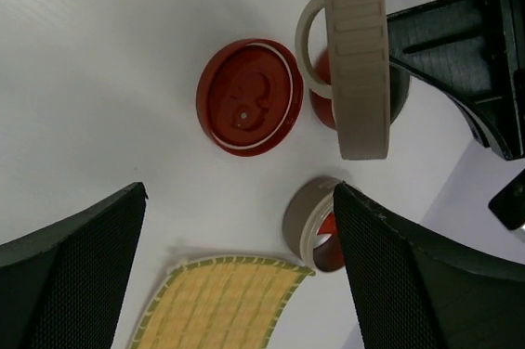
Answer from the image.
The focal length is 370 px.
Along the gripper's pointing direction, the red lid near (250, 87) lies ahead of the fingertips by 0.19 m.
